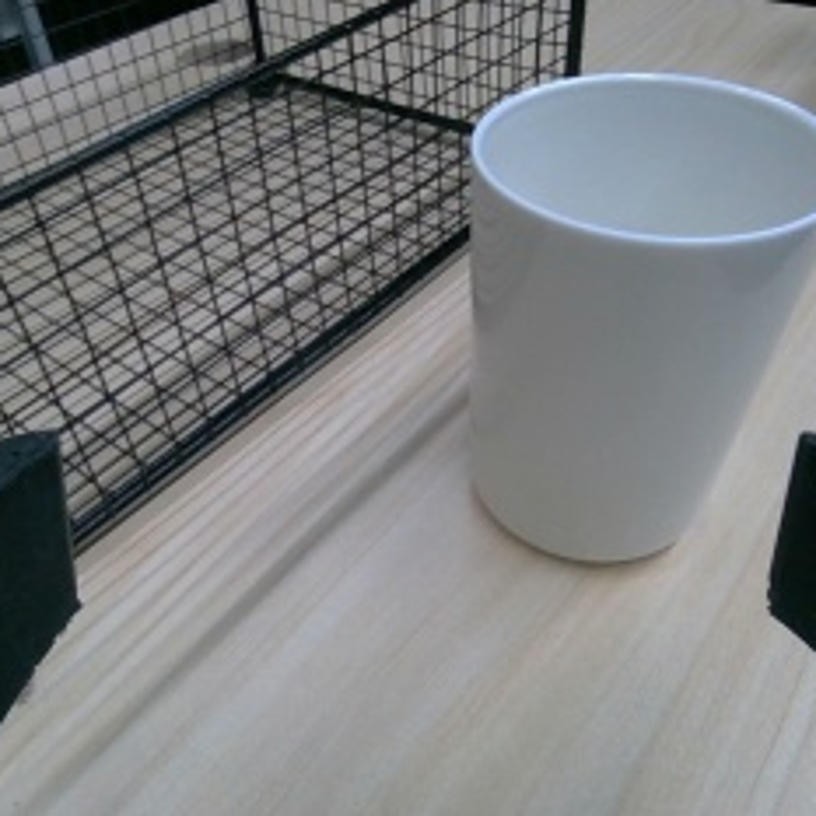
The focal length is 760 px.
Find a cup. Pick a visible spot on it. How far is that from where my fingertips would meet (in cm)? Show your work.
Where the fingertips would meet: at (418, 460), depth ≈ 11.4 cm
Cup: at (660, 180), depth ≈ 18.7 cm
Ahead = object depth − fingertip depth = 18.7 − 11.4 = 7.3 cm
Right of the fingertips ≈ 6.6 cm
Down from the fingertips ≈ -6.4 cm
Total distance = √(ahead² + right² + down²) = √(7.3² + 6.6² + (-6.4)²) = 11.7 cm
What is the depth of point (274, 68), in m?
0.20
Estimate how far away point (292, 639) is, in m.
0.19
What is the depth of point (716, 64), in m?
0.43
